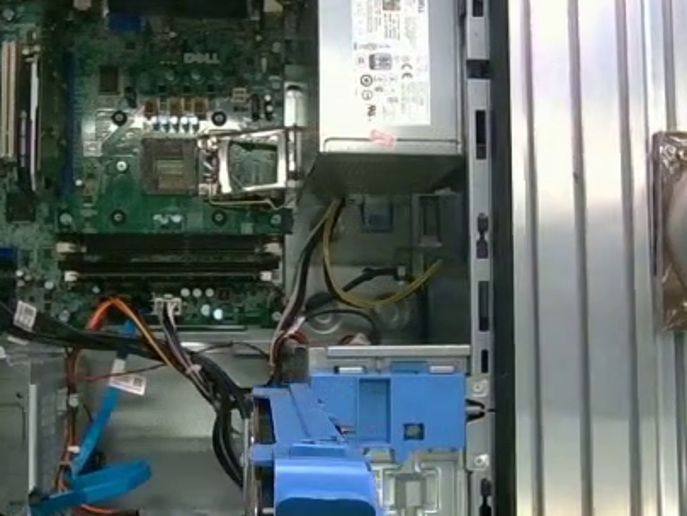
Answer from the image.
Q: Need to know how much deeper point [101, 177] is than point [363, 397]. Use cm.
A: 13.6 centimeters farther.
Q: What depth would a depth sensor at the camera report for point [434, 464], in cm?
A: It's roughly 36.0 centimeters from the lens.
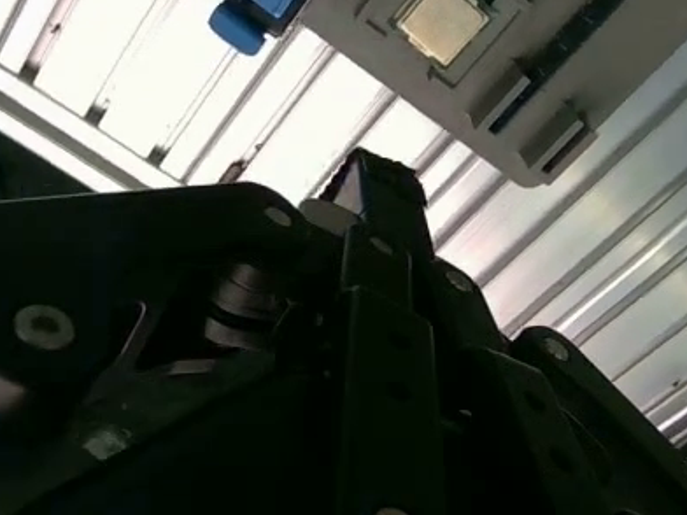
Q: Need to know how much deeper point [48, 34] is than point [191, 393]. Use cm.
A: 26.5 centimeters farther.
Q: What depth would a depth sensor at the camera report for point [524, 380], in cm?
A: It's roughly 10.3 centimeters from the lens.
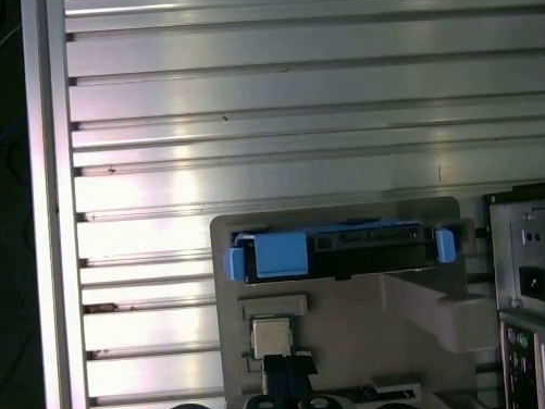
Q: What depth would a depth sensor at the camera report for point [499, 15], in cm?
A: It's roughly 39.9 centimeters from the lens.
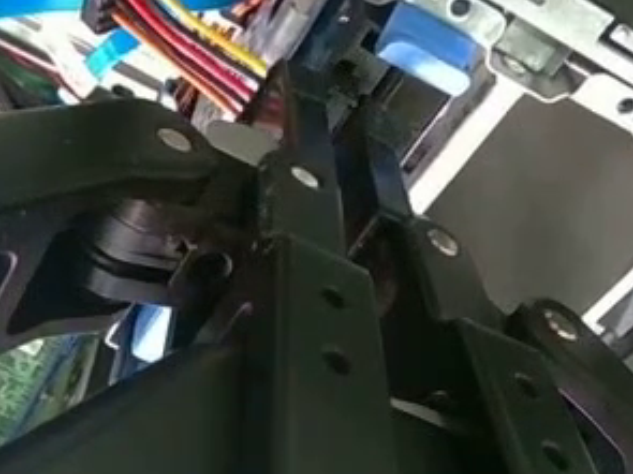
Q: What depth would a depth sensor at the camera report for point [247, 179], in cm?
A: It's roughly 12.3 centimeters from the lens.
